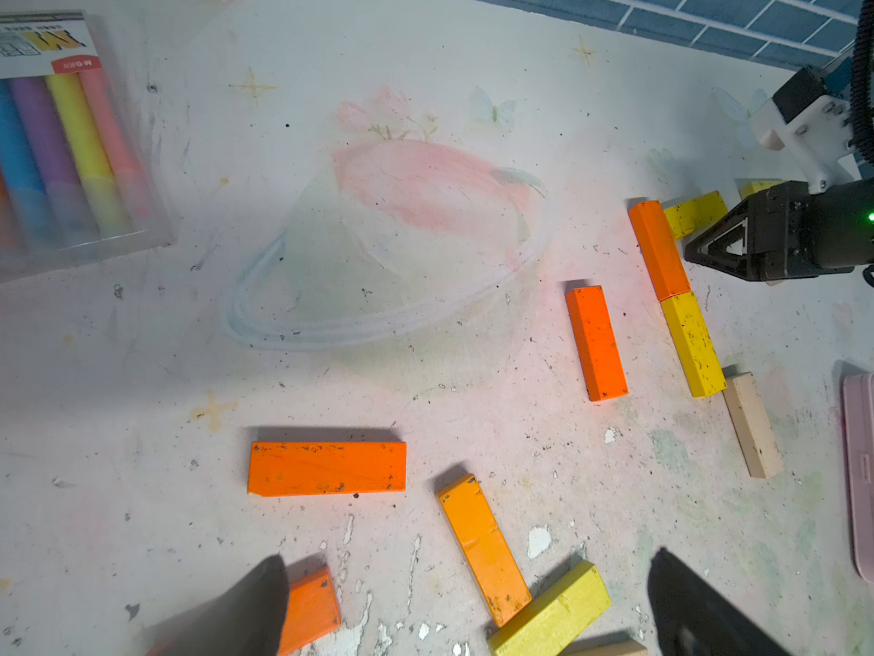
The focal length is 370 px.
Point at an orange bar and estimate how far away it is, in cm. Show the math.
Position in the image: (462, 499)
Edge pixels: (467, 559), (505, 541)
Span in the image = √((505 − 467)² + (559 − 541)²) = 42 px
Actual span ≈ 2.7 cm
Depth = focal length × actual span / span in the image = 370 × 2.7 / 42 = 23.8 cm
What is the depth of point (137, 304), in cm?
21.7
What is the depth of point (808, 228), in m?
0.271
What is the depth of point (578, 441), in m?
0.293
